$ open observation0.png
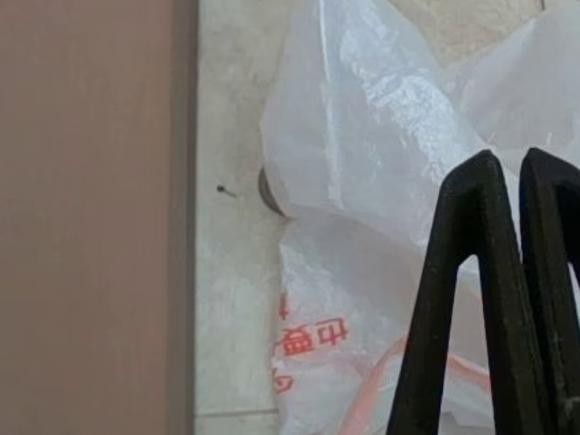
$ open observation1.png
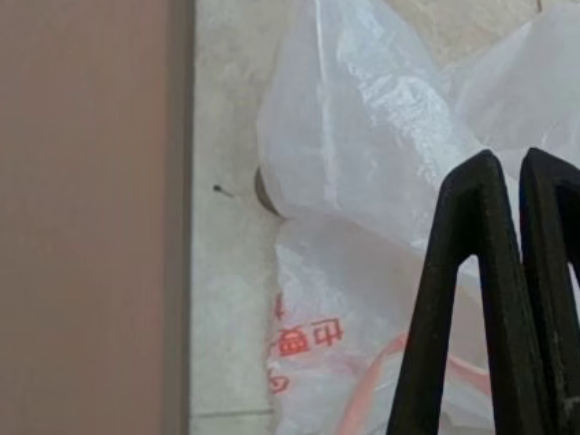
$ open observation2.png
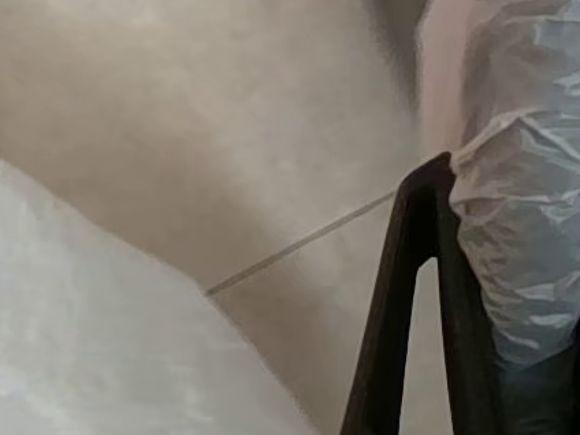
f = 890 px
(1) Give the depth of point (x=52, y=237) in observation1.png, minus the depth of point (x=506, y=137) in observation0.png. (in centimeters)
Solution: -17.4 centimeters
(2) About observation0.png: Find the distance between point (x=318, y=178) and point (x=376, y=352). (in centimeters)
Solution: 15.6 centimeters
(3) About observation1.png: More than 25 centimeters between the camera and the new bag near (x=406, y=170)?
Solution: yes
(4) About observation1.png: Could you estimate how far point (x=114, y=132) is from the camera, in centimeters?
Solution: 57.3 centimeters
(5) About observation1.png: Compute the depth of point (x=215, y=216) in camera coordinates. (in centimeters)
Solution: 72.4 centimeters
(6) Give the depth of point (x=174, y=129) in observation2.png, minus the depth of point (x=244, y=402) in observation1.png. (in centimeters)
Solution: -26.0 centimeters
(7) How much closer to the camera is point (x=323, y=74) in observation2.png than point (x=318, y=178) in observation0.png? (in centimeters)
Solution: 17.7 centimeters
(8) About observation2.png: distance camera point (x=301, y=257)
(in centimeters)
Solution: 41.7 centimeters
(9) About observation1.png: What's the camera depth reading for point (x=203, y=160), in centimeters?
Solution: 74.4 centimeters
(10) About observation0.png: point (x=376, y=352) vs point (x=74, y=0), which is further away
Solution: point (x=376, y=352)
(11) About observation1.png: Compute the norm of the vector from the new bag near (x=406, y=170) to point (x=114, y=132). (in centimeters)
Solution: 18.2 centimeters
